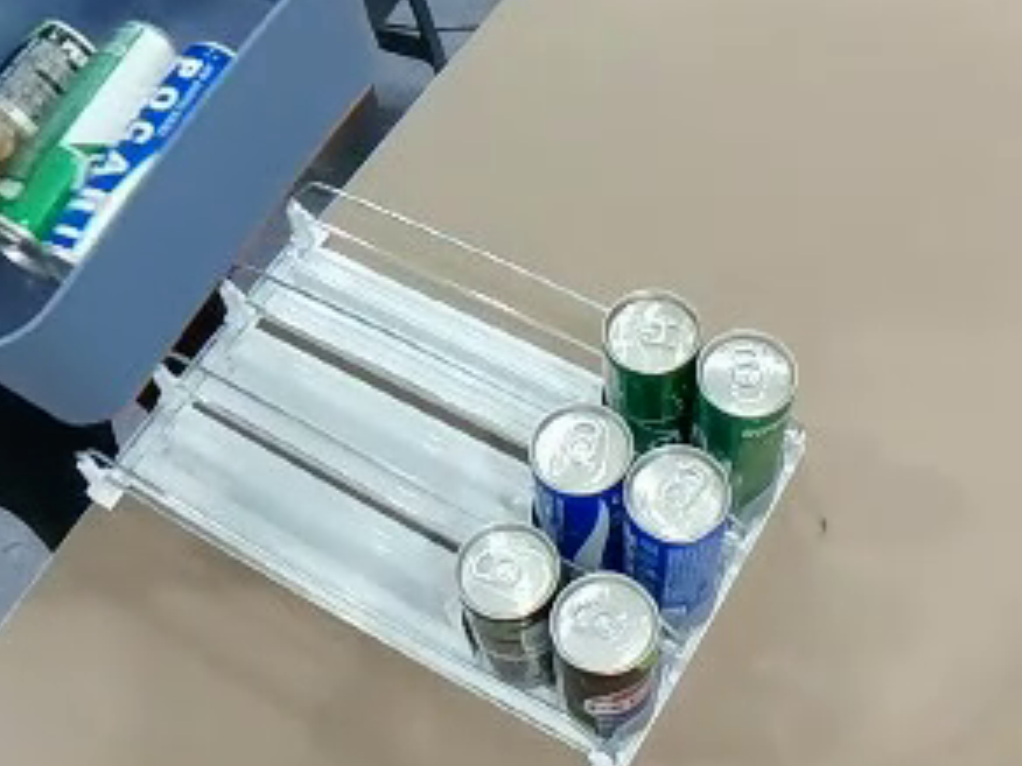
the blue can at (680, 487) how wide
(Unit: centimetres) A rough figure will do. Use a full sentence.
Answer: Width-wise, the blue can at (680, 487) comes in at 5 cm.
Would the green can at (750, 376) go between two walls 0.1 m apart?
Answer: Yes.
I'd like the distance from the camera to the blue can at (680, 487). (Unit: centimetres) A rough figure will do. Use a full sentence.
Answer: In this image, the depth of the blue can at (680, 487) is roughly 60 cm.
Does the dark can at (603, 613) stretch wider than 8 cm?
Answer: No.
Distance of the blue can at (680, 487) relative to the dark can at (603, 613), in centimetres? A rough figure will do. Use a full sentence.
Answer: Taking depth into account, the dark can at (603, 613) and the blue can at (680, 487) are 7 cm apart.
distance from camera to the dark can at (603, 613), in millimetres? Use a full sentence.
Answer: The camera is separated from the dark can at (603, 613) by 589 mm.
